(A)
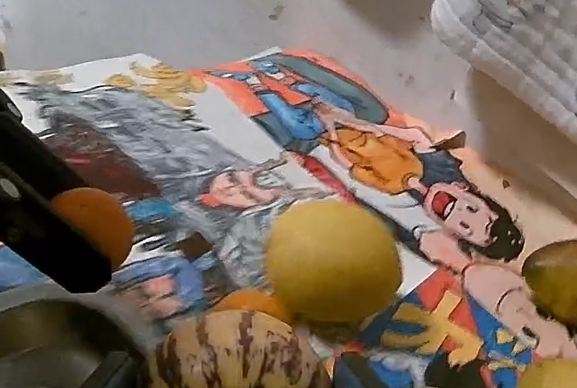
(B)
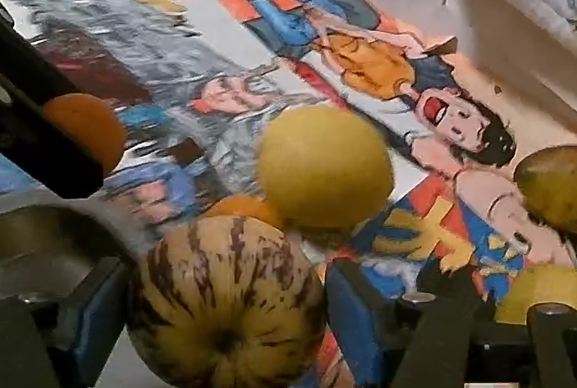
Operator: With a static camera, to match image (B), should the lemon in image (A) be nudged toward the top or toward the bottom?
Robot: Toward the top
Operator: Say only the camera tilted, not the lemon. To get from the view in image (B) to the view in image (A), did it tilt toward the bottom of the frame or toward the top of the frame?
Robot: Toward the top of the frame
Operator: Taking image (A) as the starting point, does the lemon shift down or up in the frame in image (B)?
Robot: Up
